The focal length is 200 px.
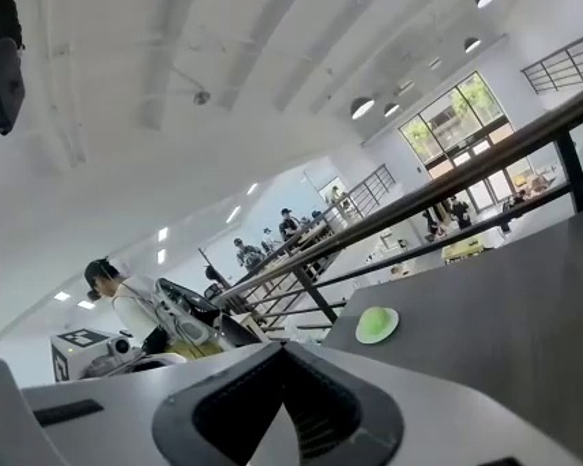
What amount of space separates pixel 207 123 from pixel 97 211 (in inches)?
75.81

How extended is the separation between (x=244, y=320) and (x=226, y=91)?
3.045 m

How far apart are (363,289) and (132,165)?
2.665 m

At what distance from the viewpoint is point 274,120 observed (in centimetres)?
357.7

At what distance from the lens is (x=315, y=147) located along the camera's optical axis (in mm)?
4133

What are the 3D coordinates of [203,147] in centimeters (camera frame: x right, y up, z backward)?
(-121.4, 119.7, -263.5)

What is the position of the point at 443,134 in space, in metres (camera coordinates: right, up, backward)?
(3.889, 2.576, -4.355)

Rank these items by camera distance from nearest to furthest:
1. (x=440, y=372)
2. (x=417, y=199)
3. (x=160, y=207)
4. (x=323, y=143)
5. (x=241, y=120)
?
(x=440, y=372)
(x=417, y=199)
(x=160, y=207)
(x=241, y=120)
(x=323, y=143)

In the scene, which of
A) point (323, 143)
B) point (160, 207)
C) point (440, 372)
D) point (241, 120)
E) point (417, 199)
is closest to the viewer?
point (440, 372)

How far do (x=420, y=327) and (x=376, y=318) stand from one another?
0.424ft

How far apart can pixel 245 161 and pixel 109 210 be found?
1973 mm

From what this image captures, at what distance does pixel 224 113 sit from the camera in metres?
2.929

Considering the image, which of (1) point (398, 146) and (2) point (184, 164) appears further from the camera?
(1) point (398, 146)

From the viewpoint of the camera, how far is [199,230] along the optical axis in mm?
4565

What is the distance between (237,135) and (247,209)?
213.3cm

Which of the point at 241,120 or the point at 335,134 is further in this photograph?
the point at 335,134

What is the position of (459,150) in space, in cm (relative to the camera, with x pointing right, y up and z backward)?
(432.1, 217.0, -428.8)

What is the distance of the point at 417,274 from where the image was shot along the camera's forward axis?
68.8 centimetres

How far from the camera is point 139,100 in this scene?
1758 millimetres

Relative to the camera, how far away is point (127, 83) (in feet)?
4.882

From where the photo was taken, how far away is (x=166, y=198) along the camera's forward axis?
2.208m

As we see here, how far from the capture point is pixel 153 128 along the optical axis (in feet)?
7.274

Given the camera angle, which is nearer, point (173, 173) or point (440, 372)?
point (440, 372)
